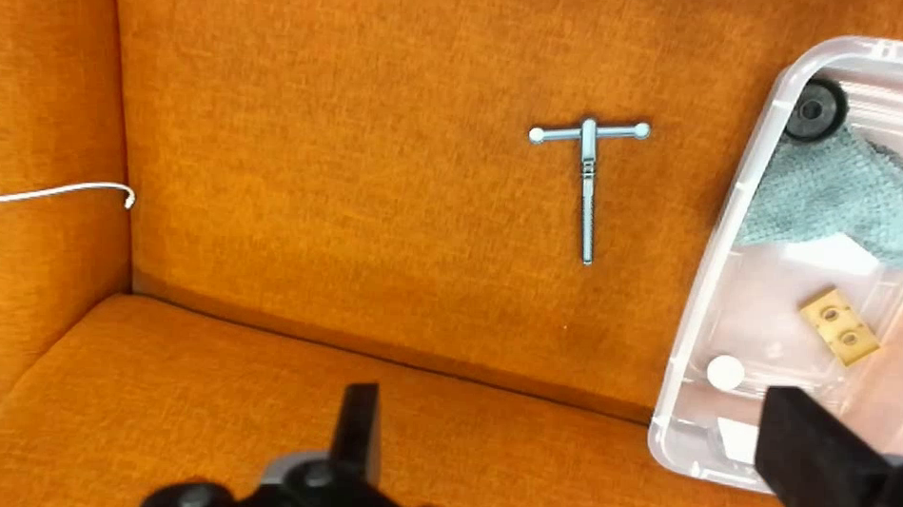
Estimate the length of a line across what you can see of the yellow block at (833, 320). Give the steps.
Actual size: about 8.2 cm
Edge pixels: (814, 297), (865, 358)
Apparent size = sqrt((865 - 814)^2 + (358 - 297)^2) = 80 px
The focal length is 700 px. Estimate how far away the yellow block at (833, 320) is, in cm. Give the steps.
Distance from the camera = focal length * actual size / apparent size = 700 * 8.2 / 80 = 71.7 cm
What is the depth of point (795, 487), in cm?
14.5
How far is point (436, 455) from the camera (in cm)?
73.0
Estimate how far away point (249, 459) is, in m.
0.704
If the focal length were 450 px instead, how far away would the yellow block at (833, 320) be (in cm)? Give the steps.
Distance from the camera = focal length * actual size / apparent size = 450 * 8.2 / 80 = 46.1 cm
